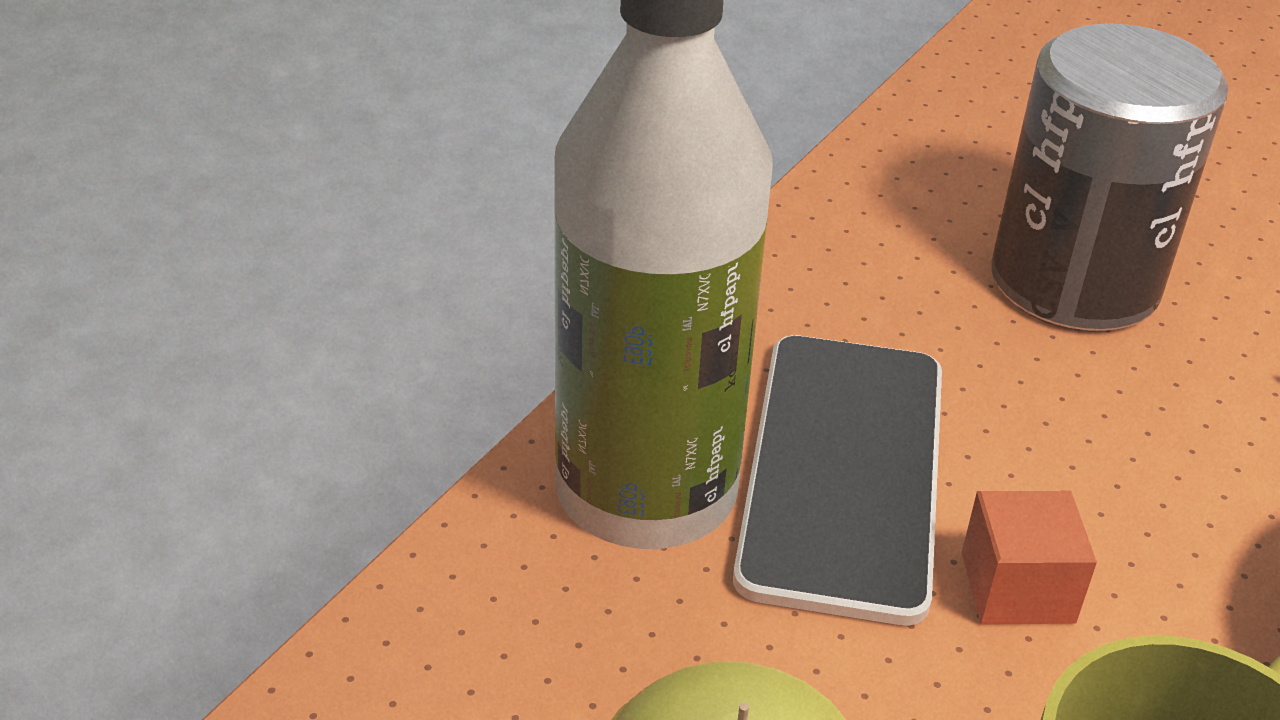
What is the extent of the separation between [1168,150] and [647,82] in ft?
0.81

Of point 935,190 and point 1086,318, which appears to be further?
point 935,190

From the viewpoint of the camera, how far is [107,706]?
145.7 centimetres

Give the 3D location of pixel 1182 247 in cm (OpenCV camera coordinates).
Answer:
(24.8, -5.2, 69.7)

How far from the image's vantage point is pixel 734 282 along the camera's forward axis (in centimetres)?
47.8

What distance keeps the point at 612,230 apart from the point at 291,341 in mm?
1482

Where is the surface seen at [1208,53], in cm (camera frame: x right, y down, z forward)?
(31.3, -16.9, 83.9)

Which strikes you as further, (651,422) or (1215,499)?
(1215,499)

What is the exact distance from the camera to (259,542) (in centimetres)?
162.4

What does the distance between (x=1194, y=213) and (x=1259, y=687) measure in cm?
36.3

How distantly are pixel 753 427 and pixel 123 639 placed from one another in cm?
110.9

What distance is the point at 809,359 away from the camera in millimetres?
615

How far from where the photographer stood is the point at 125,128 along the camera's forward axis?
2.23 meters

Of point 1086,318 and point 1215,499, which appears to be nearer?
point 1215,499

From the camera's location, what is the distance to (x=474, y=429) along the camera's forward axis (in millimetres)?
1769

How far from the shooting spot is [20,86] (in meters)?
2.31

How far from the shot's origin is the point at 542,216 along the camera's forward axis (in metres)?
2.10
